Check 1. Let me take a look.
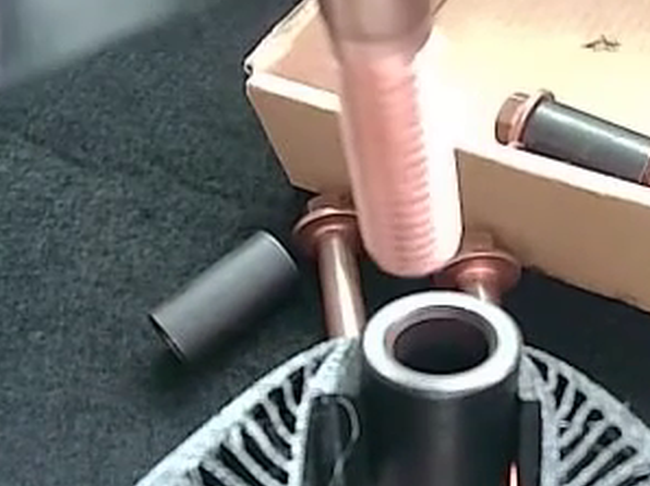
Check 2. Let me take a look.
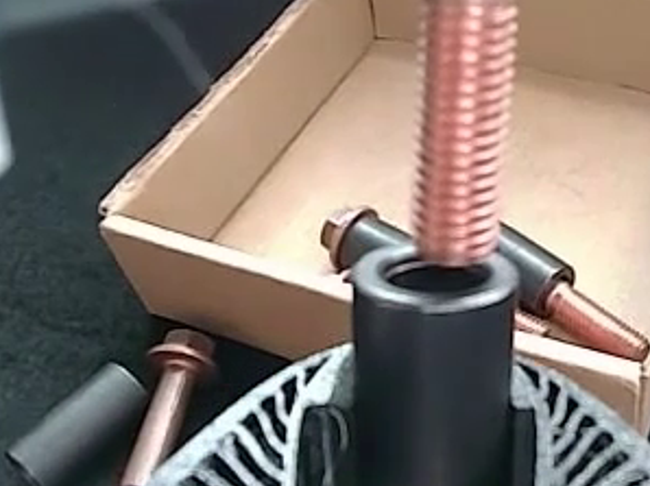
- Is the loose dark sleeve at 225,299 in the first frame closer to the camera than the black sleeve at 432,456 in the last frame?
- no
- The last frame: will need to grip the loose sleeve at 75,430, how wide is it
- 1.7 cm
